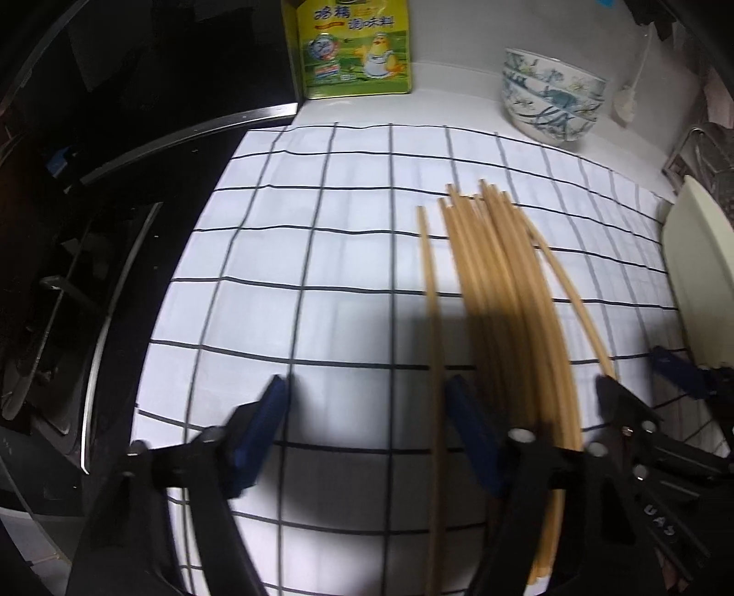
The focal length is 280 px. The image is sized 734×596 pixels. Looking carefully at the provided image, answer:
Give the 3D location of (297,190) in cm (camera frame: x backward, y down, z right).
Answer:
(-17.2, -7.9, -4.6)

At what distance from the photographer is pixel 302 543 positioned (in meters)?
0.088

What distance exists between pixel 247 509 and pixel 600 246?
0.280 meters

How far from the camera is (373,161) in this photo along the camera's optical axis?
0.185m

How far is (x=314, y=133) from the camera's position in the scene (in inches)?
7.78

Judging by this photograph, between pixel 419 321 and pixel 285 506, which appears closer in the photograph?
pixel 285 506

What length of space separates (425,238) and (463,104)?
240 mm

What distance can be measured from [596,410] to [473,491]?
8.5cm

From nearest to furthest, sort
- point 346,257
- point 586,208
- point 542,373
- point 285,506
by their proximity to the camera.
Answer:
1. point 285,506
2. point 542,373
3. point 346,257
4. point 586,208

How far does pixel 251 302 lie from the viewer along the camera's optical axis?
13.5 cm

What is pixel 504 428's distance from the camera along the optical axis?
0.251 feet

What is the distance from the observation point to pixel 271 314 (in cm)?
13.4

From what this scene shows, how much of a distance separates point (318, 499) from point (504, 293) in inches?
5.39

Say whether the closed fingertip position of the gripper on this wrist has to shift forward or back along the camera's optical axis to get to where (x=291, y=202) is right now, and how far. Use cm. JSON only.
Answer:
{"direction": "forward", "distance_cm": 3.7}

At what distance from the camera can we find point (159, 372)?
11.3 cm

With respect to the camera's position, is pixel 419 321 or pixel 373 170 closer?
pixel 419 321

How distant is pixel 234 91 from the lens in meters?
0.216

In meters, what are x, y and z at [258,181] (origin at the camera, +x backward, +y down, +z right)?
(-0.175, -0.089, -0.076)

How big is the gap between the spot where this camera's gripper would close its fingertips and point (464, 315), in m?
0.059

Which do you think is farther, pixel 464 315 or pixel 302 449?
pixel 464 315

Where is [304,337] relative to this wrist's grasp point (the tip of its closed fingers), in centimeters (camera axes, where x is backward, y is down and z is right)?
(0.0, -2.1, -2.9)

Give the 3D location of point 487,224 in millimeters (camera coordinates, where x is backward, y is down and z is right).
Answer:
(-160, -53, 76)

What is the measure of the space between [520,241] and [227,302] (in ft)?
0.573

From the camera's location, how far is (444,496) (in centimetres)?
9.9

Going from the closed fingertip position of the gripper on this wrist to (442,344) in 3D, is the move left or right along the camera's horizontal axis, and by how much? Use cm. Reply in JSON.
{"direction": "right", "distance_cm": 3.7}

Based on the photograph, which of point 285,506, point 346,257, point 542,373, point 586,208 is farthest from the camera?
point 586,208

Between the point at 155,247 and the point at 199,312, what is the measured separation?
9.8cm
